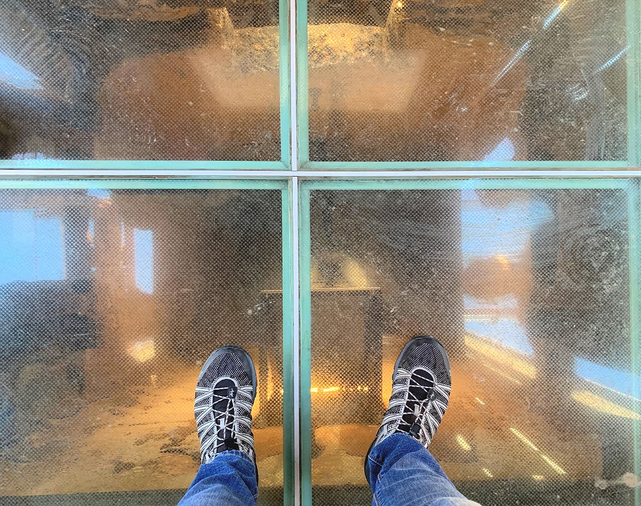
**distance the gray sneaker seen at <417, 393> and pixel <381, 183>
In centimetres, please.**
37.4 centimetres

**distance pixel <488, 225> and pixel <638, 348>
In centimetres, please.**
34.8 centimetres

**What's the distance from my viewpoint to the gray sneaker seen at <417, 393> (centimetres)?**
74.1 centimetres

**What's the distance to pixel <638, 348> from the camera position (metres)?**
0.760 metres

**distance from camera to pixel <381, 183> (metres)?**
0.750 metres

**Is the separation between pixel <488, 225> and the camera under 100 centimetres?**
yes

